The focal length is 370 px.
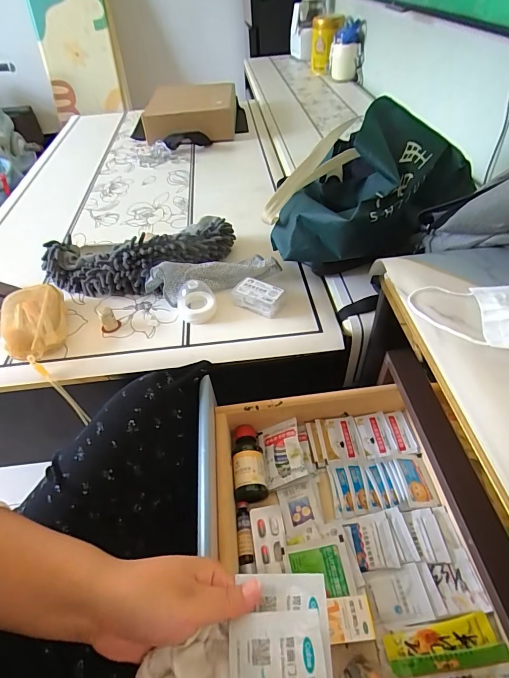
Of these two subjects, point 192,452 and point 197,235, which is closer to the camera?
point 192,452

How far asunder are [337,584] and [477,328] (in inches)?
12.11

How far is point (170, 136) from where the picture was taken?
1.072 meters

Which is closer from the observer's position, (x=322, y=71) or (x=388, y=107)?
(x=388, y=107)

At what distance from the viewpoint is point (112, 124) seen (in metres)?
1.328

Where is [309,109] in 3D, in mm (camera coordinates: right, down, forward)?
(201, -843, 1372)

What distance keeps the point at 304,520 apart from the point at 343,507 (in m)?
0.052

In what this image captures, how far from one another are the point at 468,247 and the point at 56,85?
96.13 inches

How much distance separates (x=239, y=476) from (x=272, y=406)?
0.332 ft

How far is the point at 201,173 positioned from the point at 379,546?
0.902 m

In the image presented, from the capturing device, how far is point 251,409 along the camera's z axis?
514 millimetres

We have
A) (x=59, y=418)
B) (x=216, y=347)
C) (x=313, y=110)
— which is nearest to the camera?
(x=216, y=347)

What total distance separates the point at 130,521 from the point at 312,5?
231.6 centimetres

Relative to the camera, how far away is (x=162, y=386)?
1.573ft

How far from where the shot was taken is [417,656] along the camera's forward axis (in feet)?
1.185

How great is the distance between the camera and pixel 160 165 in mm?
1031

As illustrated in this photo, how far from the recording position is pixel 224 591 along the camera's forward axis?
0.856ft

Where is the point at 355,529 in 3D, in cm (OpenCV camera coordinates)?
(12.2, 23.1, 45.3)

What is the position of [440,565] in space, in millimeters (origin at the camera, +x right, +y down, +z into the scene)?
(207, 252, 415)

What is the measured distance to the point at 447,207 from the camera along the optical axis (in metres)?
0.439

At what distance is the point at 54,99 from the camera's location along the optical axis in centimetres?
206.1

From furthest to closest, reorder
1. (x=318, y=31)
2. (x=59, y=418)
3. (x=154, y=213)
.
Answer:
(x=318, y=31) → (x=154, y=213) → (x=59, y=418)

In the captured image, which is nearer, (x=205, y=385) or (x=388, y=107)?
(x=205, y=385)
